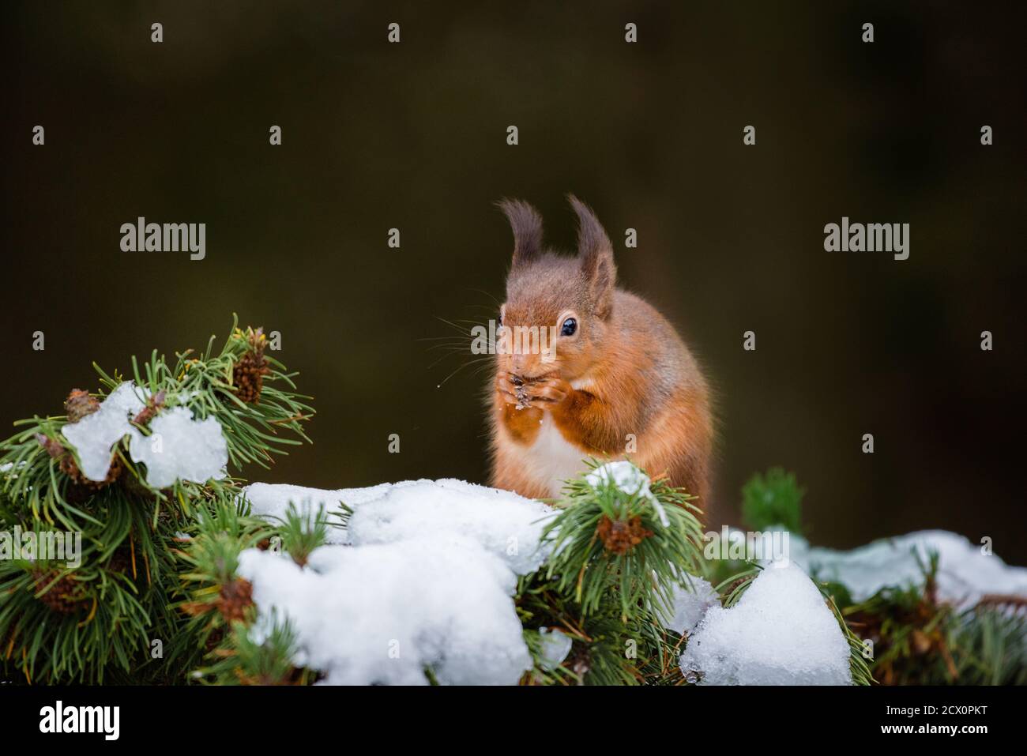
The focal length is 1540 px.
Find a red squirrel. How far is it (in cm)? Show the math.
Location: (589, 371)
Edge pixels: (513, 201), (701, 506)
Size in pixels = √((701 − 513)² + (506 − 201)²) = 358 px
Real size ≈ 17.5 cm
Depth = focal length × real size ÷ size in pixels = 1540 × 17.5 ÷ 358 = 75.3 cm
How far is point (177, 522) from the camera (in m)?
0.502
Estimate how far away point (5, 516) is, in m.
0.490
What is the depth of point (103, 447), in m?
0.473
